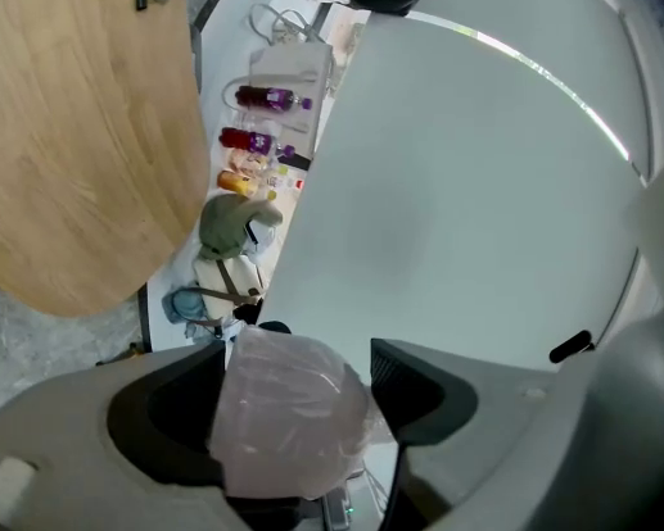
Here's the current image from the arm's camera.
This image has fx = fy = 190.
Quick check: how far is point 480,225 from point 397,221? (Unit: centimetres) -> 33.1 cm
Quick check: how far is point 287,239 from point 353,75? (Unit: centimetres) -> 72.4 cm
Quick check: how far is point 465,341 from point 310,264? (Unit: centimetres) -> 76.0 cm
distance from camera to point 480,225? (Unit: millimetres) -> 644 mm
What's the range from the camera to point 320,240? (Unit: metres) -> 0.723 m
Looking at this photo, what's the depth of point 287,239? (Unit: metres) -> 0.734 m
